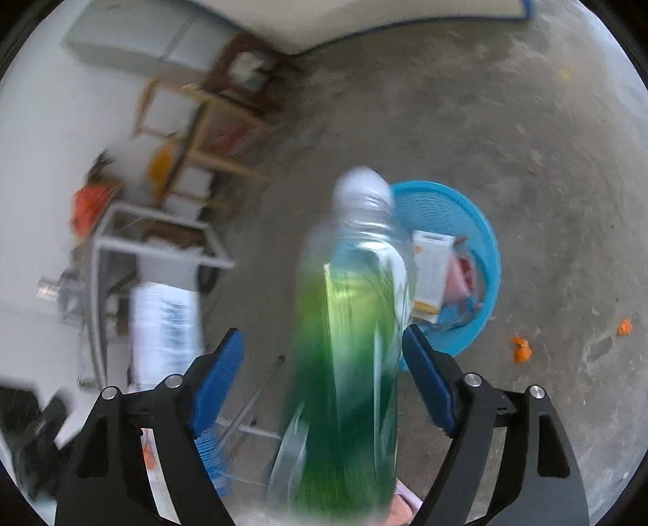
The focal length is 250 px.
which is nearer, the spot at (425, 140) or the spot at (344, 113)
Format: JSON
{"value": "spot at (425, 140)"}

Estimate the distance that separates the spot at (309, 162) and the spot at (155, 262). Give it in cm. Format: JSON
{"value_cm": 120.5}

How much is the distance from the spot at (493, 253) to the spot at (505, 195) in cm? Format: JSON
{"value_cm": 26.4}

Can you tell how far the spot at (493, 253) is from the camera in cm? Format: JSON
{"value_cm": 22.7}

